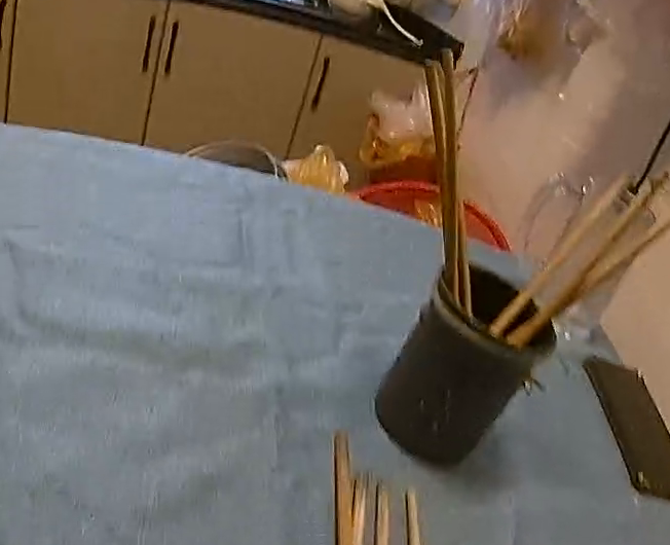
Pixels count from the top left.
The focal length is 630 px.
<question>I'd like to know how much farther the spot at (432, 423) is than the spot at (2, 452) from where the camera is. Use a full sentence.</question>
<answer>The depth of the spot at (432, 423) minus the depth of the spot at (2, 452) comes out to 4.1 inches.</answer>
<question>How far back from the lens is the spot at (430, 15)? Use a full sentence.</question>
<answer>As far as I can tell, the spot at (430, 15) is 69.9 inches from the camera.</answer>
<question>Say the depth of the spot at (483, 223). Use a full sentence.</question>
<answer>Relative to the camera, the spot at (483, 223) sits at a depth of 42.4 inches.</answer>
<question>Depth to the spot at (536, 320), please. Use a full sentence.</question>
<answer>The distance between the lens and the spot at (536, 320) is 14.4 inches.</answer>
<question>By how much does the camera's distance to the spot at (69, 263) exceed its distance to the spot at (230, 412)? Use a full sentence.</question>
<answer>Relative to the camera, the spot at (69, 263) is deeper than the spot at (230, 412) by 2.4 inches.</answer>
